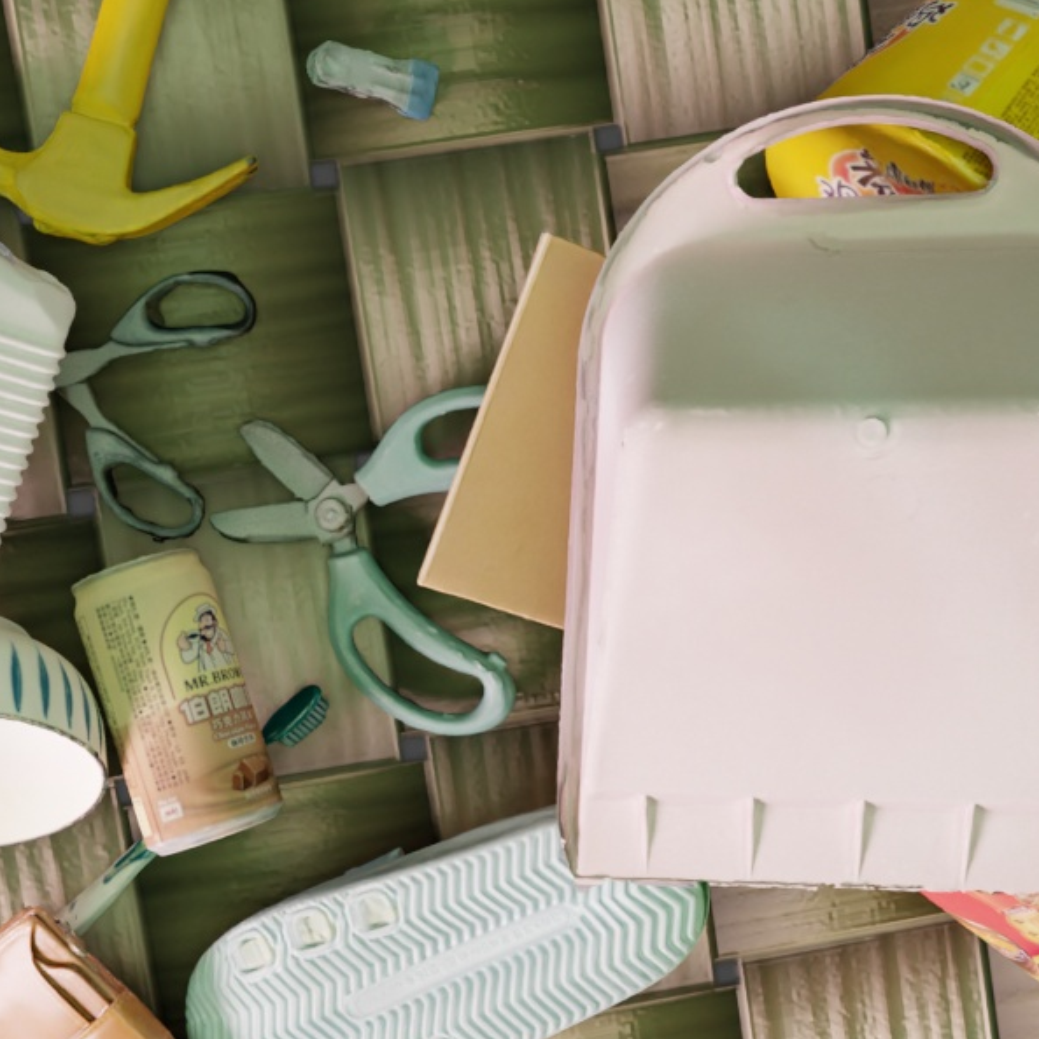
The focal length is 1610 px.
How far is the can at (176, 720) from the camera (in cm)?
66.2
